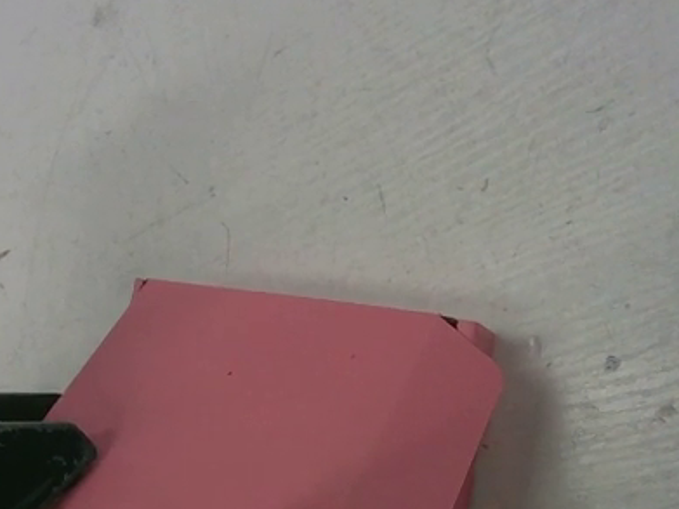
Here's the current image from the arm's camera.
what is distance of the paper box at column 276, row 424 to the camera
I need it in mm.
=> Its depth is about 170 mm.
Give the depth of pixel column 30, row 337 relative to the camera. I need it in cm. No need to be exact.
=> Around 31 cm.
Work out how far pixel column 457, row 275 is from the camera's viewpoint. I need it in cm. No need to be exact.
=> Somewhere near 19 cm.
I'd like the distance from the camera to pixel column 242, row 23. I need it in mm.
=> Roughly 273 mm.
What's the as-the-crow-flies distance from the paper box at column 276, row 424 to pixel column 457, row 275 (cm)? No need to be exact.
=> Approximately 7 cm.
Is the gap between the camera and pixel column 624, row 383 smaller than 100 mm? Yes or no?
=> No.
